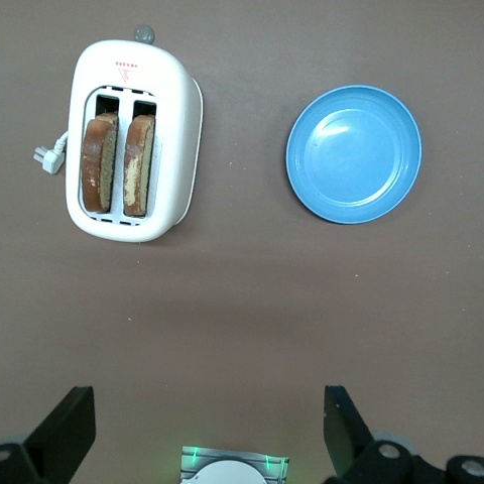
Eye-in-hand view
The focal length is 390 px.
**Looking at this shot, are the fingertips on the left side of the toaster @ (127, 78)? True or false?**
false

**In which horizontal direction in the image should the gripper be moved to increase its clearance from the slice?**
right

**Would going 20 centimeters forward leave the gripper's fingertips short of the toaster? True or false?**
true

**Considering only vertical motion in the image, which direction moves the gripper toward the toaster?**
up

